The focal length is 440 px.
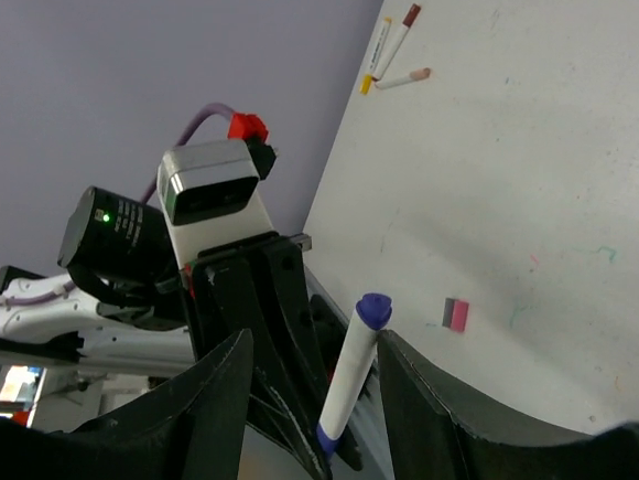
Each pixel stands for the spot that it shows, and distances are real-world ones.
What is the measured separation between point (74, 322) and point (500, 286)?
41.1 centimetres

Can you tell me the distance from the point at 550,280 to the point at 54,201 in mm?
718

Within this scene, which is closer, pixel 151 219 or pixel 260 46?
pixel 151 219

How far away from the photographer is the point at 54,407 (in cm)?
97.4

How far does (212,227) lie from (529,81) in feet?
1.166

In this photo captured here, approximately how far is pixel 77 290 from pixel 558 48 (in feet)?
1.675

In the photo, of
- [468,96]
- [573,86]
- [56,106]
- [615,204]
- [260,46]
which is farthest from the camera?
[260,46]

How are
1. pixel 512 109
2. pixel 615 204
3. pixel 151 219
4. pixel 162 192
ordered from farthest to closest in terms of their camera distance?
pixel 512 109 > pixel 615 204 > pixel 151 219 > pixel 162 192

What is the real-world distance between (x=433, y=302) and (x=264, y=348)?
11.59 inches

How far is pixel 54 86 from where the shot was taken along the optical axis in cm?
64.0

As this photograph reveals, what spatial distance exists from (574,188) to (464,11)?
0.299m

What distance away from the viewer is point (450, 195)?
491mm

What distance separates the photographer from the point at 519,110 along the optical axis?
1.401ft

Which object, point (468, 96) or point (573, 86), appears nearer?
point (573, 86)

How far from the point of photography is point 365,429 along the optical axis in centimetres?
53.0

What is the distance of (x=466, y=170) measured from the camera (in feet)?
1.564

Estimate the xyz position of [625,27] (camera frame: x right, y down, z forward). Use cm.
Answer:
(24.7, -17.2, 34.8)

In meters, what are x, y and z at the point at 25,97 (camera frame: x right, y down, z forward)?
(-0.435, -0.210, 0.633)

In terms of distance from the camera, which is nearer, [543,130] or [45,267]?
[543,130]

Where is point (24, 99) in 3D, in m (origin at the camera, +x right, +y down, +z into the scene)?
(-0.436, -0.207, 0.633)

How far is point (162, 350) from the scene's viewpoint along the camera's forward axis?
1.780ft

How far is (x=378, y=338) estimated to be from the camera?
5.61 inches

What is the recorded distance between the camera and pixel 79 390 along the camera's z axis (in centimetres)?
104.0
